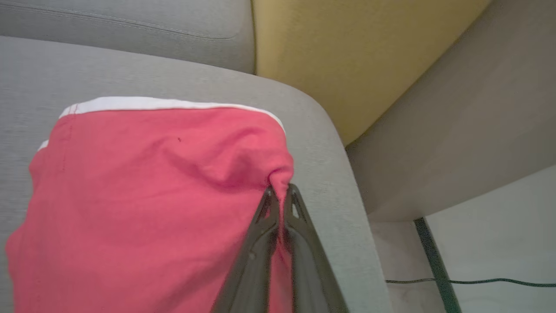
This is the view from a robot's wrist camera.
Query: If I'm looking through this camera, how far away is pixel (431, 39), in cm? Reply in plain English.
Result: That's 32.8 centimeters.
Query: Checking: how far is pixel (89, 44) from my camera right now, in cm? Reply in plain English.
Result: The camera is 31.1 centimeters from pixel (89, 44).
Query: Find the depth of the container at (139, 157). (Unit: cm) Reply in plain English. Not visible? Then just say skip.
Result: skip
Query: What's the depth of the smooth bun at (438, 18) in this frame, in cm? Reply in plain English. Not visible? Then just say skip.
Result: skip
